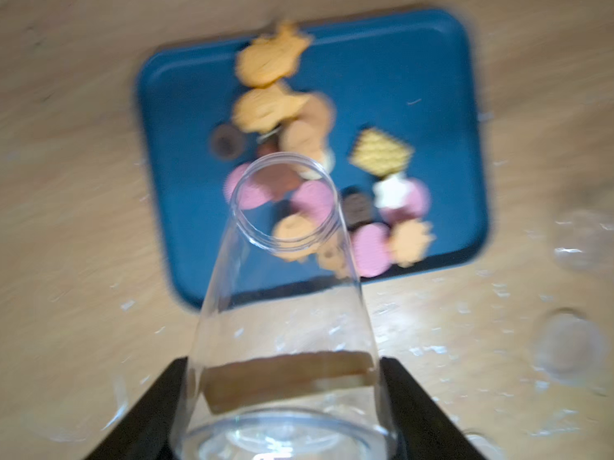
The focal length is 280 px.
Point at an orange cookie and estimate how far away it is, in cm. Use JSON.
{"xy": [411, 238], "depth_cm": 25.5}
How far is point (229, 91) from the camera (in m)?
0.25
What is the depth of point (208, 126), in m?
0.25
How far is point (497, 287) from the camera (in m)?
0.28
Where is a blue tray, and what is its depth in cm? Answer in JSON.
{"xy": [389, 65], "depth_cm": 25.7}
